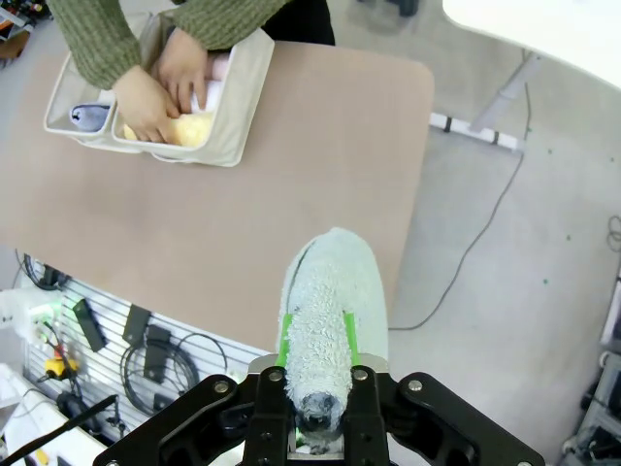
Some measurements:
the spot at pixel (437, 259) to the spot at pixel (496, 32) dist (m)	1.035
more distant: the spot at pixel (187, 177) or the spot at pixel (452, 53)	spot at pixel (452, 53)
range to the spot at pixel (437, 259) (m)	1.466
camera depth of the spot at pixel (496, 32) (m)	0.584
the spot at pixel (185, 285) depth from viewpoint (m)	0.655
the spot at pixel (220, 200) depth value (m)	0.647
